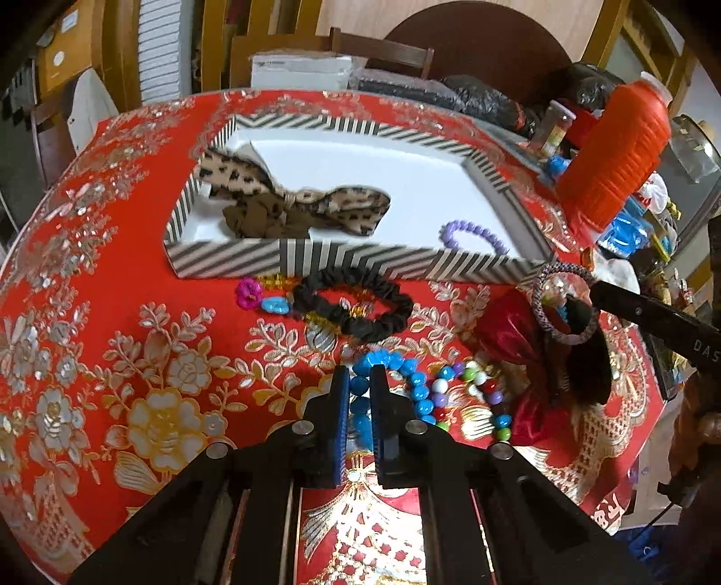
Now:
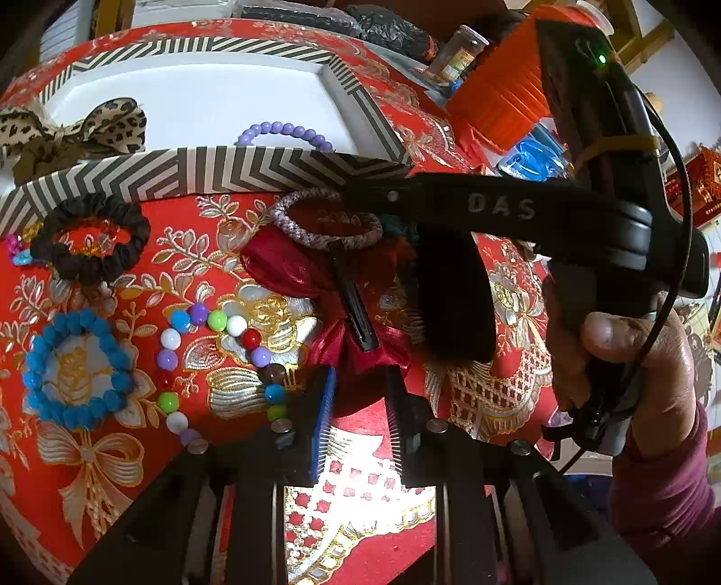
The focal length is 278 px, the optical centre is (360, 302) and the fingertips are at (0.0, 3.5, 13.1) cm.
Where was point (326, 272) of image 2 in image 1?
[535, 348]
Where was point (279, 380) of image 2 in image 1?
[506, 413]
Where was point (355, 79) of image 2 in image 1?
[503, 179]
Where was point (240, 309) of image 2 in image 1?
[479, 367]
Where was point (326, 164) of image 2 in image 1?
[518, 267]
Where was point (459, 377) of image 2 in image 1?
[588, 414]
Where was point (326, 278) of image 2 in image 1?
[534, 352]
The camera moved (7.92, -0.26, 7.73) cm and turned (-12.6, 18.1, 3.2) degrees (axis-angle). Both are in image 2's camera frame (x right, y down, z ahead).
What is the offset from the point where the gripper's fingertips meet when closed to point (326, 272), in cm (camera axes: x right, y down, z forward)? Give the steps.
In image 1: (535, 348)
Lens distortion: too large to triangulate
Depth ~ 14.1 cm
Right of the camera = (x - centre x) * depth / focal length = (326 - 360) * 14.1 / 278 = -1.7 cm
Down from the camera = (y - centre y) * depth / focal length = (272 - 302) * 14.1 / 278 = -1.5 cm
From the fingertips = (right, down, depth) - fingertips = (-1.7, -1.5, 14.1) - (0.0, 3.5, 13.1) = (-1.7, -5.0, 1.0) cm
Between the fingers? no
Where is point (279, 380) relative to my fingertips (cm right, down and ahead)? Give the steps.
In image 1: (506, 413)
Lens distortion: too large to triangulate
Depth ~ 11.3 cm
Right of the camera ~ -3.5 cm
Down from the camera ~ 3.4 cm
From the fingertips = (right, down, depth) - fingertips = (-3.5, 3.4, 11.3) - (0.0, 3.5, 13.1) = (-3.5, -0.1, -1.8) cm
Between the fingers? maybe
